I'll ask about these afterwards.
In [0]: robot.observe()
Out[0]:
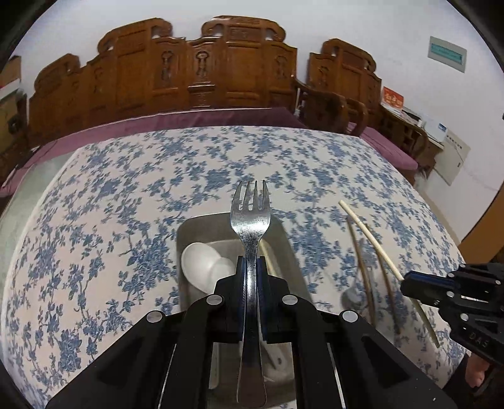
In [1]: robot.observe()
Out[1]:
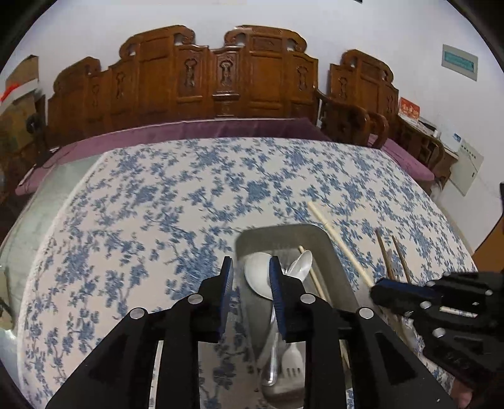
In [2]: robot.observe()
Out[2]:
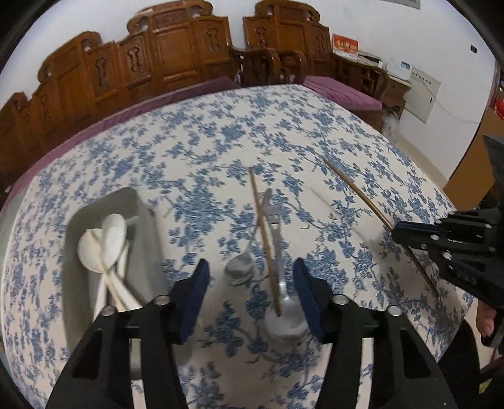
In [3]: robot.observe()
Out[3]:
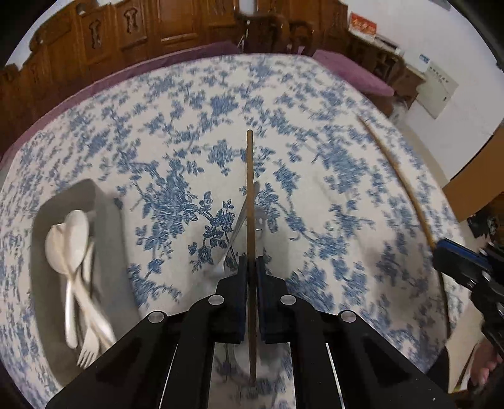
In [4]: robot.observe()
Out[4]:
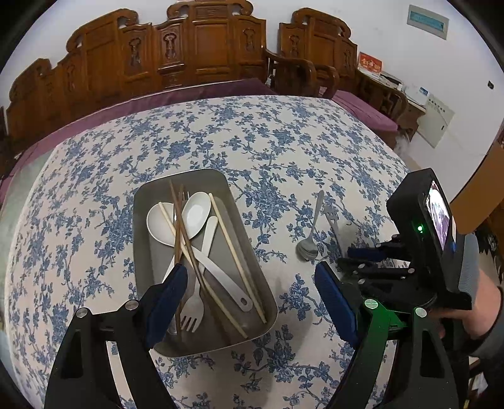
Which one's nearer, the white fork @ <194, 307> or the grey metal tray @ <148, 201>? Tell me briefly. Going with the white fork.
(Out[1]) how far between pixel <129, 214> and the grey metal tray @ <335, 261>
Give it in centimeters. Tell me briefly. Just about 34.7 cm.
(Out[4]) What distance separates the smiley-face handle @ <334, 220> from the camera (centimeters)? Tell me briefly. Maybe 28.1 cm.
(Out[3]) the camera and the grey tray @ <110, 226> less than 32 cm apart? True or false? true
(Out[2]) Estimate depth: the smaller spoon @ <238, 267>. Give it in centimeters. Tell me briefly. The depth is 19.8 cm.
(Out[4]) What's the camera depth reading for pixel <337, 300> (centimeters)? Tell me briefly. The camera is 8.6 cm from pixel <337, 300>.
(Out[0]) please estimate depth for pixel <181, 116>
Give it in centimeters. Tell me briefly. Pixel <181, 116> sits about 88.8 cm away.
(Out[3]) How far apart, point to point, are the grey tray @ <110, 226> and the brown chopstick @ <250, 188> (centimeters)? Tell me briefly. That's roughly 14.0 cm.
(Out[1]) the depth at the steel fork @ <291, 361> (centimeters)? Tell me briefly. Approximately 16.6 cm.
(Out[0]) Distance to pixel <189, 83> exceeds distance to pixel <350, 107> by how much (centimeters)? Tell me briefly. My estimate is 16.4 cm.
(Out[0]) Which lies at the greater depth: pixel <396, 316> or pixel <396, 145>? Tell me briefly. Pixel <396, 145> is more distant.
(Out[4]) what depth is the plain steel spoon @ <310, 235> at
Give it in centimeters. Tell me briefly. It's 26.0 cm away.
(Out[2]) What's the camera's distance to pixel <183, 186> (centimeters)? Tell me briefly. I'd say 27.0 cm.
